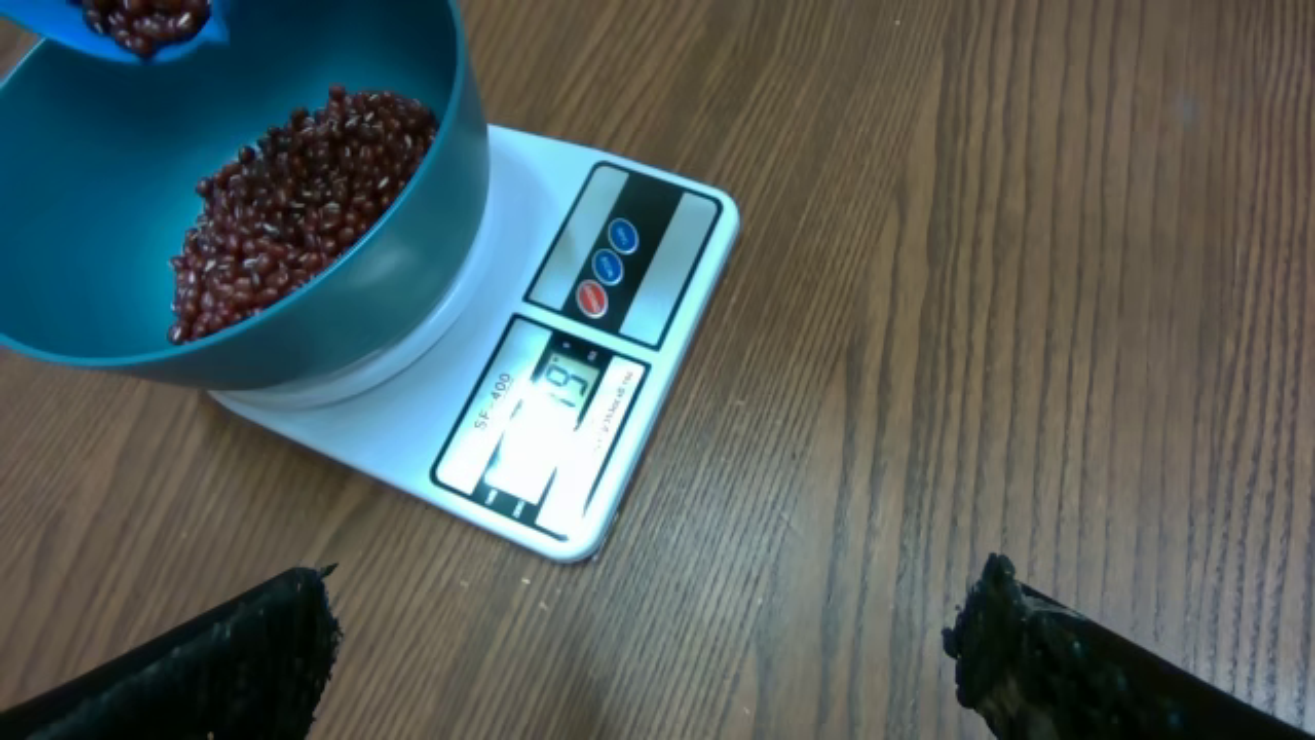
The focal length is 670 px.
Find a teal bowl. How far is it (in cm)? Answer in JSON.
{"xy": [116, 130], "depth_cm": 24.5}
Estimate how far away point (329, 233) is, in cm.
23.1
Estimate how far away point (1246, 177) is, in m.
0.244
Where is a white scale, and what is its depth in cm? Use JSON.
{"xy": [496, 414], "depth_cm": 23.6}
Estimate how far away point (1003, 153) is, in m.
0.265
